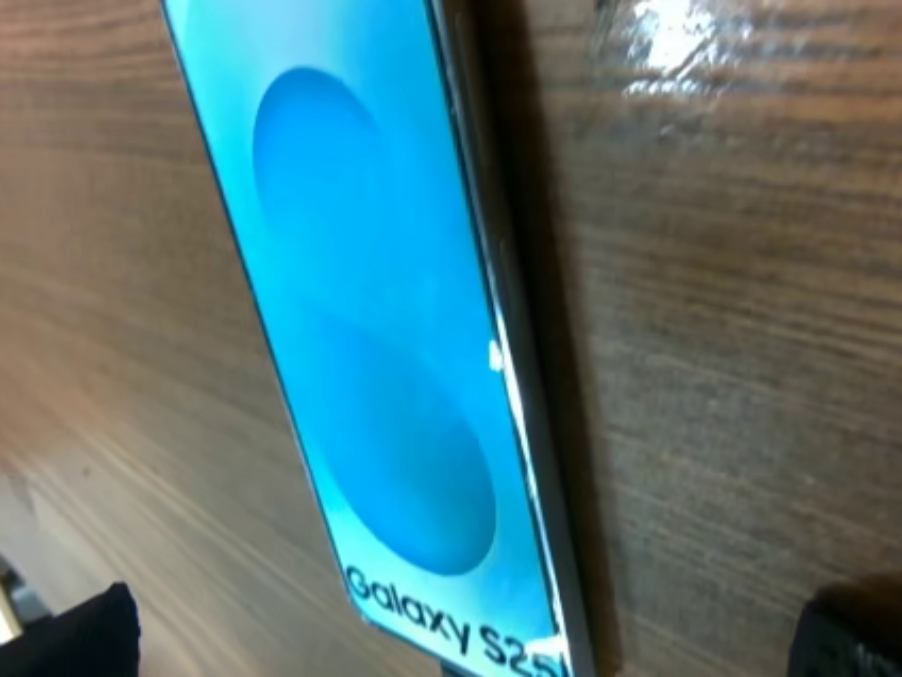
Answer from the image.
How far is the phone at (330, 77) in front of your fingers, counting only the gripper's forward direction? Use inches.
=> 1.5in
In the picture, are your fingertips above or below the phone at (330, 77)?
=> below
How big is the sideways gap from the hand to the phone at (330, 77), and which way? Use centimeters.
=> 2.1cm left
